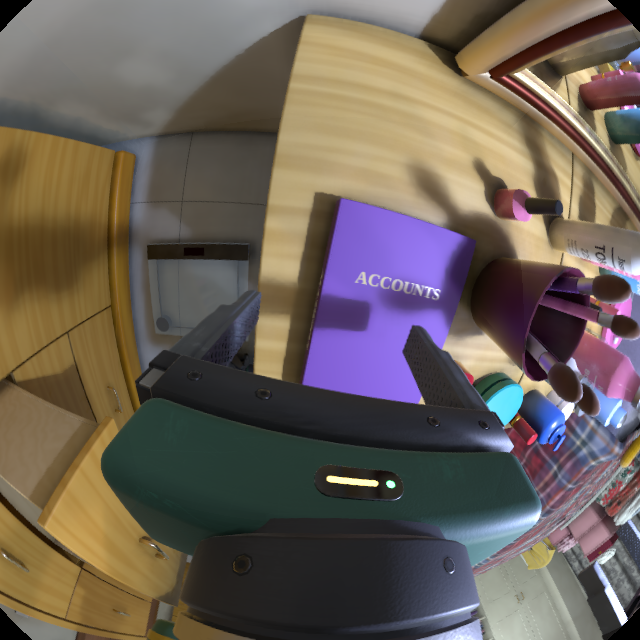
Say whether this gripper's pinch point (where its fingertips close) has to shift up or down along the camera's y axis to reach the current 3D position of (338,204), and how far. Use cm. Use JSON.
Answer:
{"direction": "up", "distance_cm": 9.2}

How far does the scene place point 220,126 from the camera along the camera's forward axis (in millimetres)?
485

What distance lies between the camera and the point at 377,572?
0.023 meters

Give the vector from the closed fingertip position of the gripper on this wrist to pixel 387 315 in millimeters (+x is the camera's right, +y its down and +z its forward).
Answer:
(48, -6, 34)

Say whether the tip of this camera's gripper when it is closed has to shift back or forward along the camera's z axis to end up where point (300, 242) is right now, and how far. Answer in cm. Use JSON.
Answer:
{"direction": "forward", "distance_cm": 2.9}

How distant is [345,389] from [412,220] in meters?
0.165

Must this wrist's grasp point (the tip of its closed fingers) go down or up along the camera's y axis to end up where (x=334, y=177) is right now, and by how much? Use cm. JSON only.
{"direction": "up", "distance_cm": 12.2}

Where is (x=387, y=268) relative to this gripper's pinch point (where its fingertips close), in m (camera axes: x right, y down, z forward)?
(0.044, -0.044, 0.019)

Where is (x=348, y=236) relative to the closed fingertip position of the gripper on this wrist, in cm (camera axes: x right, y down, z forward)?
(1.1, -6.7, 0.8)

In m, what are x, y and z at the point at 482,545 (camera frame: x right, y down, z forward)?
(0.039, 0.054, 0.036)

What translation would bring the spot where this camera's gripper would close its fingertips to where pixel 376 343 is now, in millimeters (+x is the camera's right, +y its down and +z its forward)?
(40, 19, 43)

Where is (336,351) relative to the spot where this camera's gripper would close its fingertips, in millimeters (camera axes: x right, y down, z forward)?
(4, 26, 43)

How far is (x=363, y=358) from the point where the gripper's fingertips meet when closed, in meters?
0.065

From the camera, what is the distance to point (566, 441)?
0.540 meters

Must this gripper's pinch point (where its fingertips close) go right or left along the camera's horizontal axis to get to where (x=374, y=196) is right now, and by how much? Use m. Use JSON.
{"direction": "right", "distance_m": 0.036}

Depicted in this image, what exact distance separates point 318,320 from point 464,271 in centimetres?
14.1

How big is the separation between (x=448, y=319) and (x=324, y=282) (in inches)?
4.87

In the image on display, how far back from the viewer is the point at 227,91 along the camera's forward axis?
1.011 feet

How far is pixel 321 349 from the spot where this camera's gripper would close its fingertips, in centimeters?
4.8

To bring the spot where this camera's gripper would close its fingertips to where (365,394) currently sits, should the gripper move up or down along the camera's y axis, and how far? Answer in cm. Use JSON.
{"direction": "down", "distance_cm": 7.2}
